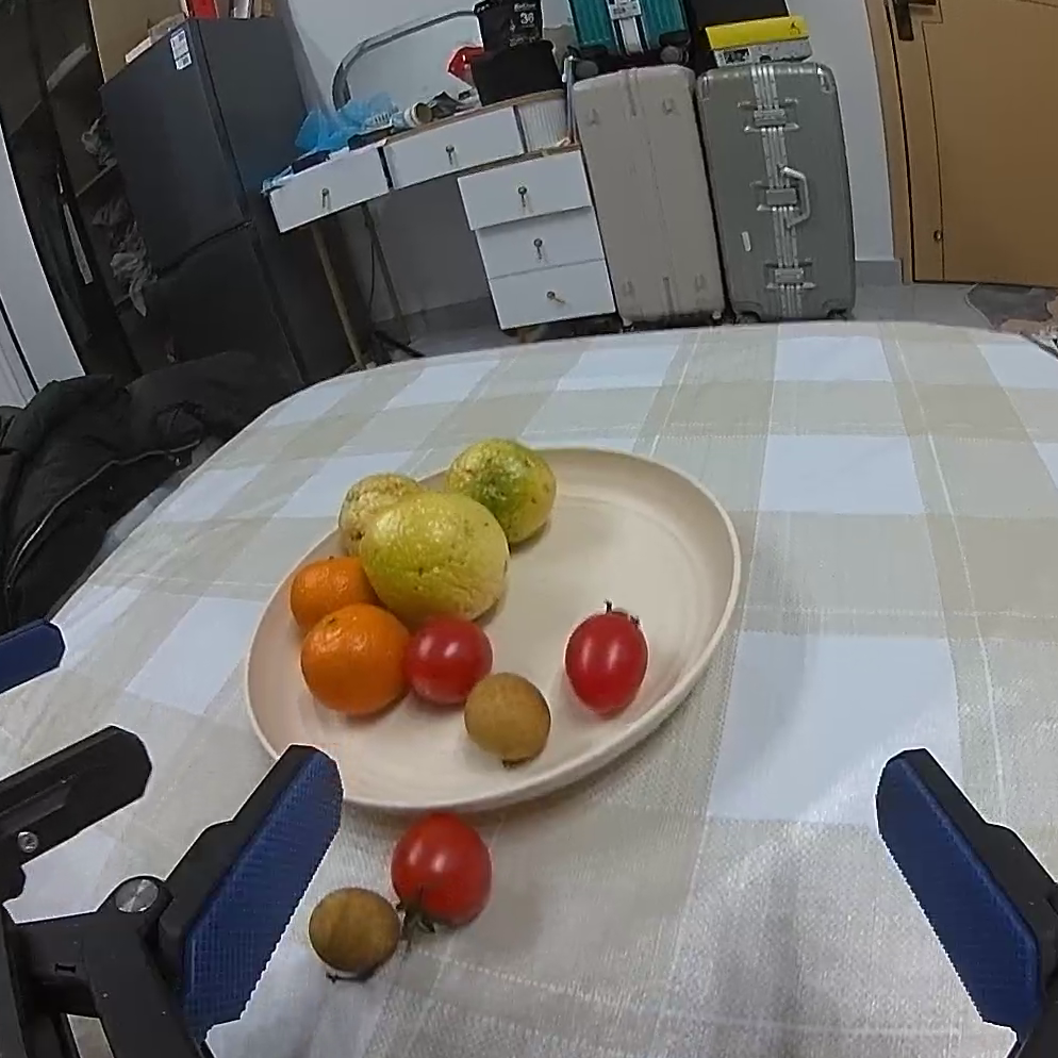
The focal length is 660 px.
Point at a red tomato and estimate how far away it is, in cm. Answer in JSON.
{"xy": [446, 659], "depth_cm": 21.7}
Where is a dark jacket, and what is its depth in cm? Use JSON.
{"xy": [91, 448], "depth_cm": 63.6}
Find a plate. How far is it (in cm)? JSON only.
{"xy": [634, 534], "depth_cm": 28.5}
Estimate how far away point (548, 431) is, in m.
0.40
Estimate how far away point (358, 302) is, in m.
2.11
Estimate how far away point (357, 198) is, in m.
1.60
